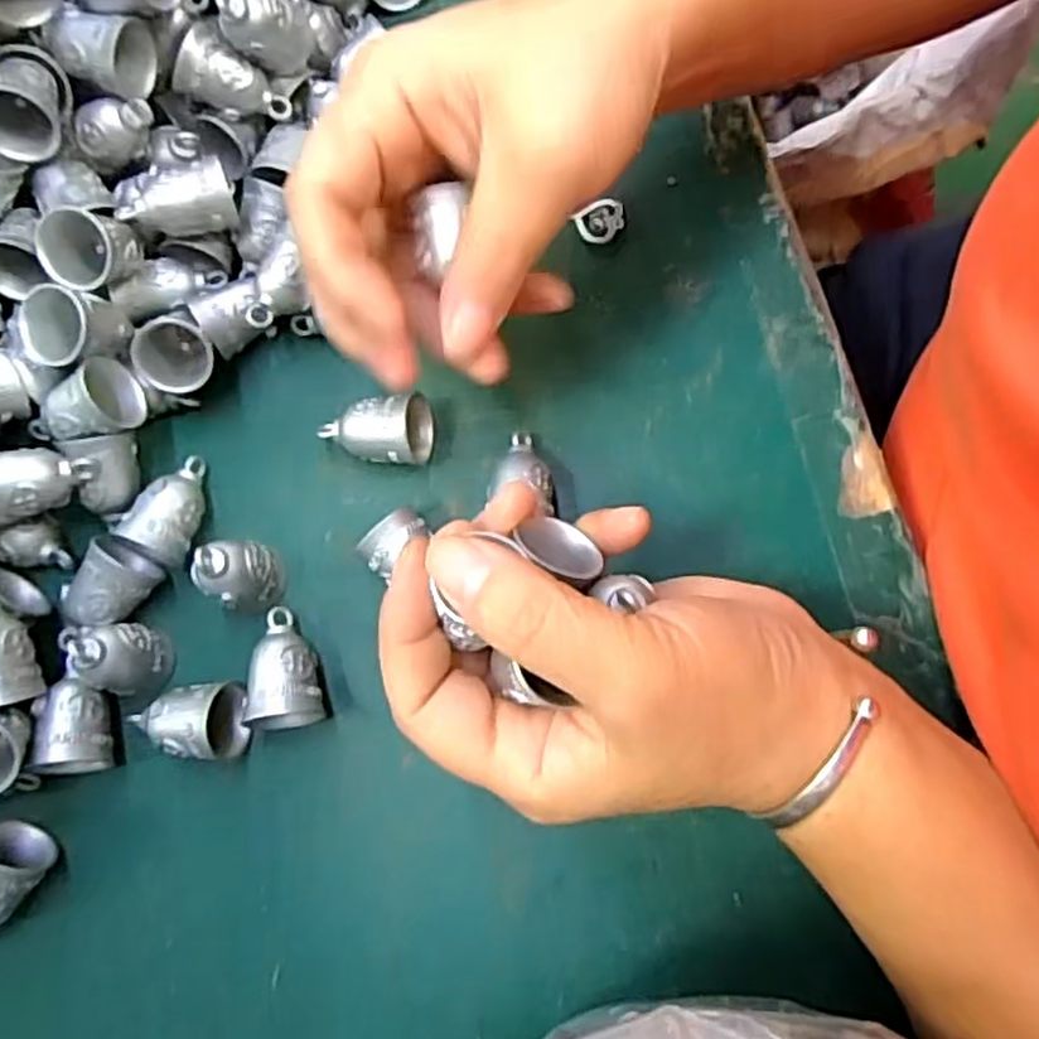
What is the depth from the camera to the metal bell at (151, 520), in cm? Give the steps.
Opposite edges: (202, 459), (144, 553)
Physical size across the view ≈ 3.7 cm
Size in the image = √((202 - 144)² + (553 - 459)²) = 110 px
Focal length ≈ 830 px
Distance = focal length × physical size / size in the image = 830 × 3.7 / 110 = 27.9 cm
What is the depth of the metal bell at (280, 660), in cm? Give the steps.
Opposite edges: (282, 605), (282, 730)
Physical size across the view ≈ 4.0 cm
Size in the image = 730 - 605 = 125 px
Distance = focal length × physical size / size in the image = 830 × 4.0 / 125 = 26.6 cm
